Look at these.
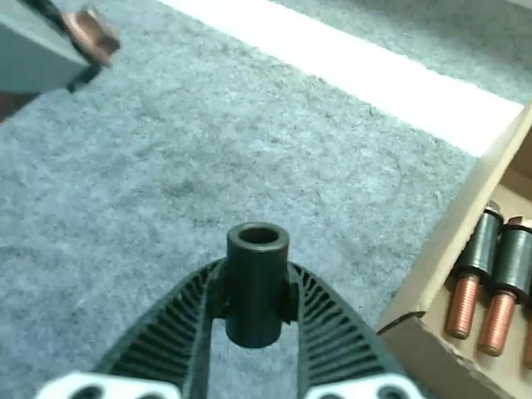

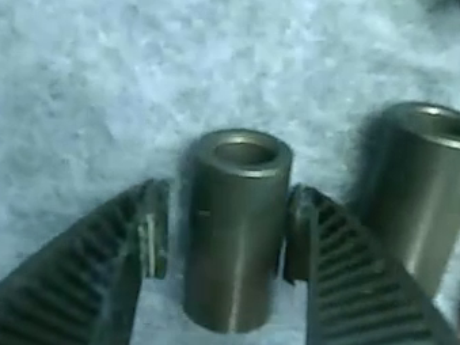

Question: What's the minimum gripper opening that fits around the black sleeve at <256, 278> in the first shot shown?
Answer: Approximately 1.9 cm.

